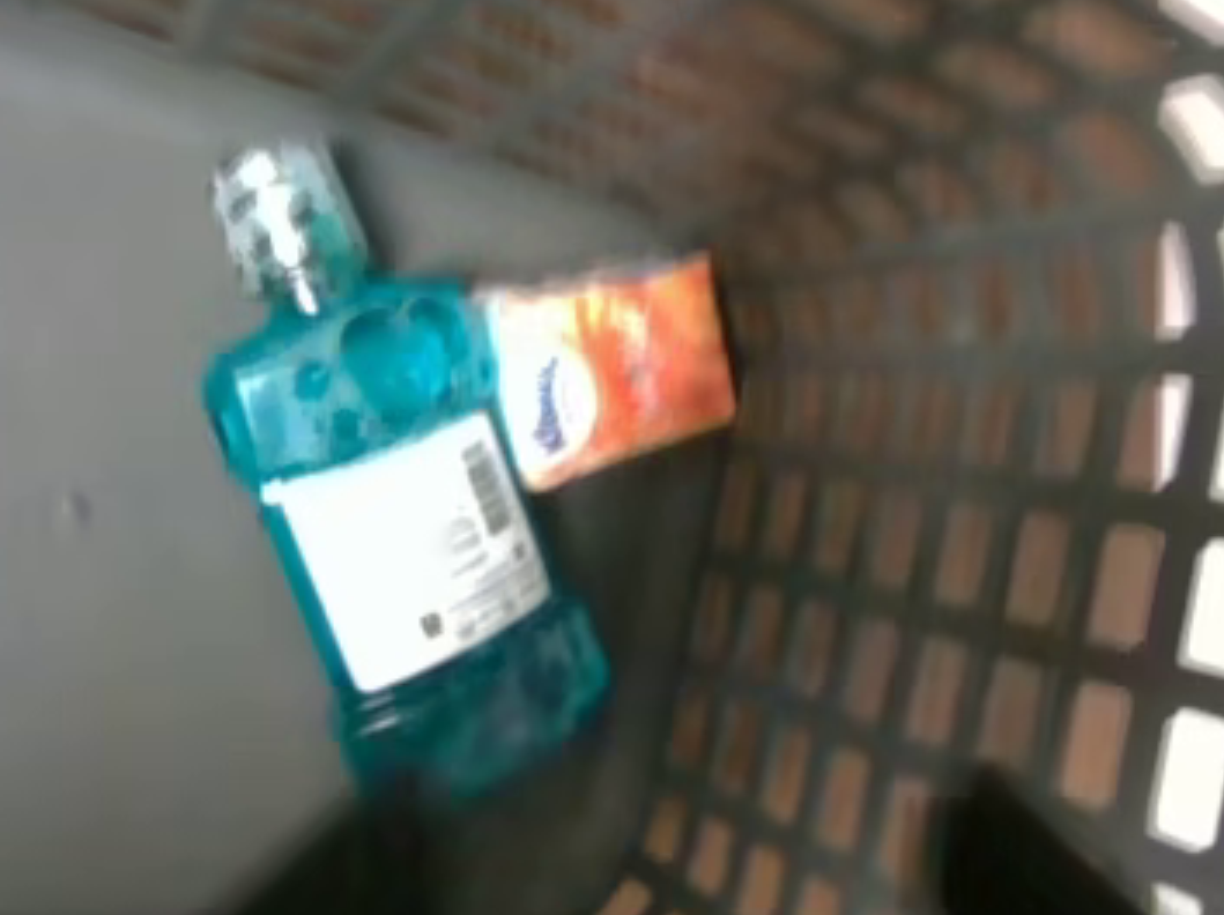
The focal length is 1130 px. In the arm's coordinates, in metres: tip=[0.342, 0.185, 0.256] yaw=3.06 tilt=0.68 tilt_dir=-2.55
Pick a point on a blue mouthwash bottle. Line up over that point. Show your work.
Blue mouthwash bottle: at (351, 393)
Where the gripper would land: (190, 507)
Error right in the image ~ 0.035 m
Error up in the image ~ 0.031 m
Image right, in the arm's axes = (cos(yaw), sin(yaw)) = (cos(3.06), sin(3.06)) = (-0.997, 0.082)
Image up, in the arm's axes = (-sin(yaw), cos(yaw)) = (-0.082, -0.997)
Move = error right * image right + error up * image up = 0.035 * (-0.997, 0.082) + 0.031 * (-0.082, -0.997) = (-0.037, -0.028) m
Target = tip + move = (0.342, 0.185) + (-0.037, -0.028) = (0.305, 0.157) m
Distance to move = sqrt((-0.037)**2 + (-0.028)**2) = 0.046 m
Lined up before moving (within 0.02 m)? 0.046 >= 0.02, so no
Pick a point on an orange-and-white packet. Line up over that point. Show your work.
Orange-and-white packet: at (615, 372)
Where the gripper would land: (190, 507)
Error right in the image ~ 0.112 m
Error up in the image ~ 0.036 m
Image right, in the arm's axes = (cos(yaw), sin(yaw)) = (cos(3.06), sin(3.06)) = (-0.997, 0.082)
Image up, in the arm's axes = (-sin(yaw), cos(yaw)) = (-0.082, -0.997)
Move = error right * image right + error up * image up = 0.112 * (-0.997, 0.082) + 0.036 * (-0.082, -0.997) = (-0.115, -0.027) m
Target = tip + move = (0.342, 0.185) + (-0.115, -0.027) = (0.227, 0.158) m
Distance to move = sqrt((-0.115)**2 + (-0.027)**2) = 0.118 m
Lined up before moving (within 0.02 m)? 0.118 >= 0.02, so no
